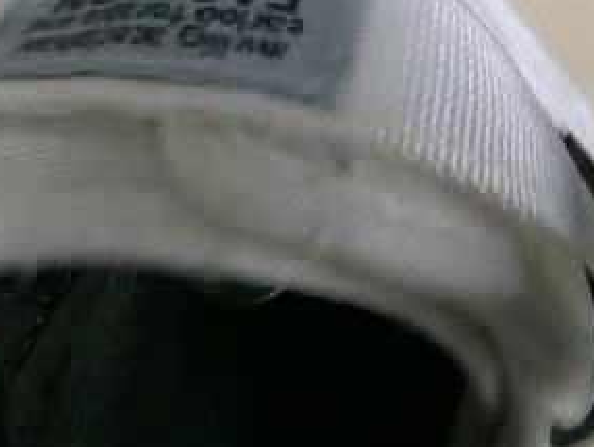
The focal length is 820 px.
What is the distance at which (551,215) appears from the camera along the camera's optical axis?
7.4 centimetres

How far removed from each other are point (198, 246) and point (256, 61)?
0.62 inches

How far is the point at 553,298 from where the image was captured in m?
0.080

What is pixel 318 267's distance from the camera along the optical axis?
0.070m

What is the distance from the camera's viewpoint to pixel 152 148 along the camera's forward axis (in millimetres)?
70

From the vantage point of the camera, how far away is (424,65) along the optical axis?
2.79 inches

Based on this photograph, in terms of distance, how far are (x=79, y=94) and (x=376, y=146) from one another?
2.4cm

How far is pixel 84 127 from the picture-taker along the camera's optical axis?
0.071 metres

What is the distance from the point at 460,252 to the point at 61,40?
40 millimetres

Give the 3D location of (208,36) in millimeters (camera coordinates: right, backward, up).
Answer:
(-7, -70, 16)

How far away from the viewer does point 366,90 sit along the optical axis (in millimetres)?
67

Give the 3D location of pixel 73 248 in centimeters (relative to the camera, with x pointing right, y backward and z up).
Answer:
(-1.8, -6.9, -0.2)

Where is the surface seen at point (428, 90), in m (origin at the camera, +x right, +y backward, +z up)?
(0.011, -0.069, 0.011)

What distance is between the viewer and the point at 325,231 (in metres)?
0.070

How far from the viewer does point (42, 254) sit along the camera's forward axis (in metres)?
0.069

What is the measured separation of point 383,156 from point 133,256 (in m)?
0.022
